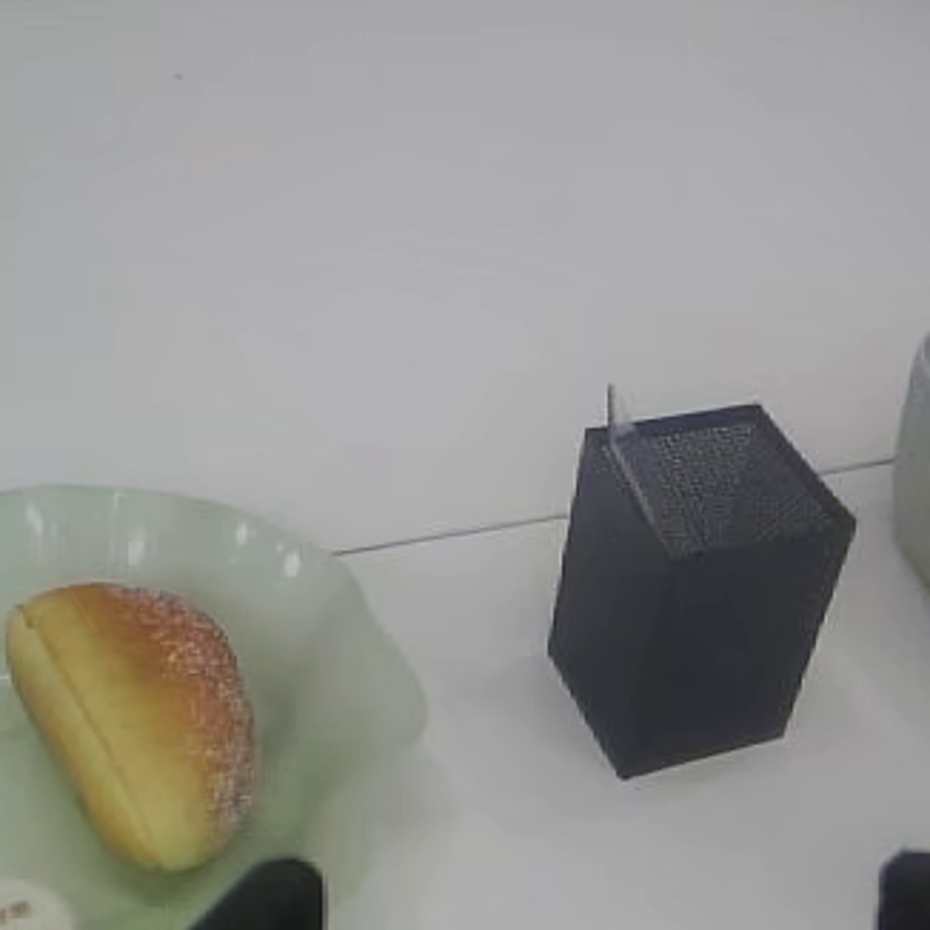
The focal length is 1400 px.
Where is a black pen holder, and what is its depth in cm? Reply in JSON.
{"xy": [706, 546], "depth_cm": 44.6}
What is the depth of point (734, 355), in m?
0.735
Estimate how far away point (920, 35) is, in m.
1.110
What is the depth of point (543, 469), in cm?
64.4
